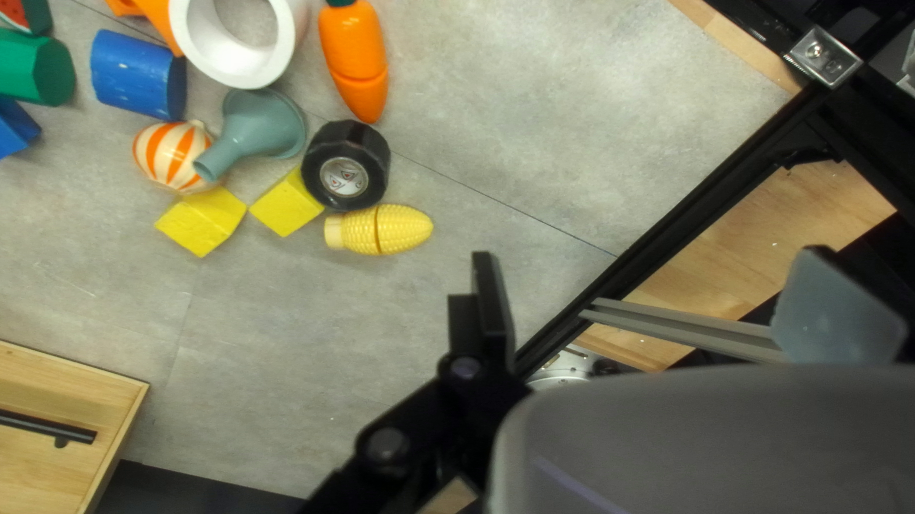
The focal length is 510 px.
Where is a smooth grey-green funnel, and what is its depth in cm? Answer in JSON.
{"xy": [262, 128], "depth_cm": 32.1}
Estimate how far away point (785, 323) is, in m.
0.15
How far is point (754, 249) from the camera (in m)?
0.40
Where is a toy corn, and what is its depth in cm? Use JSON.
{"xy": [378, 230], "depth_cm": 36.2}
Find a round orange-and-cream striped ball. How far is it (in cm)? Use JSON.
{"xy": [172, 154], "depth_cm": 30.9}
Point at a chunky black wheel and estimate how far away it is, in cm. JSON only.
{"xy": [347, 166], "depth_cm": 32.9}
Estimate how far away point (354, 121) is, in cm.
33.7
